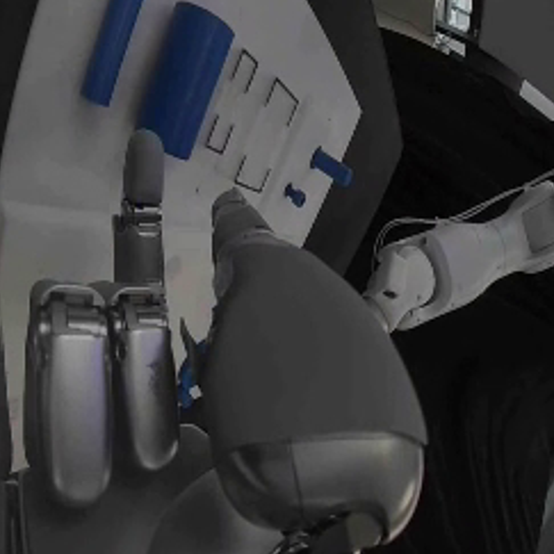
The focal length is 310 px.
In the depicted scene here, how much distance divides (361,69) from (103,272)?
34.8 centimetres

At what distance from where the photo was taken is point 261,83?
0.191 m

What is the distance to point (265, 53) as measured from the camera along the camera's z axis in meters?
0.200

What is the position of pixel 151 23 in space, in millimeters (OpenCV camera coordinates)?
(-56, -103, 123)

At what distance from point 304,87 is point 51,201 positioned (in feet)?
0.731

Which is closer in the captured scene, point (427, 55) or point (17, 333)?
point (17, 333)

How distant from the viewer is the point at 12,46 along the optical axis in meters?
0.077

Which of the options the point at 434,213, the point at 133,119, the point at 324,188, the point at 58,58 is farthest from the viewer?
the point at 434,213

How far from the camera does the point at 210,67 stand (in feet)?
0.424

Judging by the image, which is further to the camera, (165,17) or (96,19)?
(165,17)

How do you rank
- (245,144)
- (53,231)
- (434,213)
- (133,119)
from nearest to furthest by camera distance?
(53,231)
(133,119)
(245,144)
(434,213)

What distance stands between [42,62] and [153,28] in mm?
59

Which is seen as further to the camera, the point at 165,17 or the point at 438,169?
the point at 438,169

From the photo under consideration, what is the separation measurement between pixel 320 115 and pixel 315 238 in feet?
0.621

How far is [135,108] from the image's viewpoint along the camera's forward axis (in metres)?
0.139

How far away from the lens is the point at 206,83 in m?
0.132

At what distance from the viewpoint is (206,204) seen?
0.734 ft

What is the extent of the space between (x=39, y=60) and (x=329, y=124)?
0.967 ft

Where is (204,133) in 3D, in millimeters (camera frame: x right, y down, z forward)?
(-43, -72, 178)

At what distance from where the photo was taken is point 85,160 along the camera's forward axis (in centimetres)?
12.9

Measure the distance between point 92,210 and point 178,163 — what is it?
0.062 metres

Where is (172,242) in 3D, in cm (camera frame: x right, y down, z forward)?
(-7.0, -1.8, 19.7)

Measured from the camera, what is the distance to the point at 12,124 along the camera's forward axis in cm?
8.9
